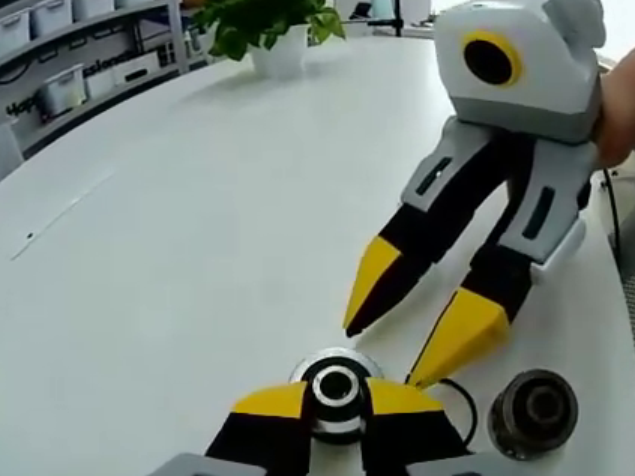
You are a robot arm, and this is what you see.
> The spot at pixel x=176, y=44 is how far from the camera (cm)? No need to be exact. Format: JSON
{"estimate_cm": 191}
> Which is nearer to us in this shot, the spot at pixel x=346, y=63 or the spot at pixel x=185, y=443? Format: JSON
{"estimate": "spot at pixel x=185, y=443"}
> Does the spot at pixel x=275, y=236 appear deeper in the image than the spot at pixel x=503, y=0? Format: JSON
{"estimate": true}
> Could you estimate how far the spot at pixel x=464, y=86 is from the camera (cm)? No need to be exact. Format: JSON
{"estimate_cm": 13}
> Guess how far the spot at pixel x=574, y=39 is from the lens. Give it in cm. No need to be exact. Format: JSON
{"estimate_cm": 8}
> Not the pixel distance, the real one: how far is the spot at pixel x=503, y=0 from the spot at pixel x=346, y=63 (cm)? No need to be exact. Format: JSON
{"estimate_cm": 80}
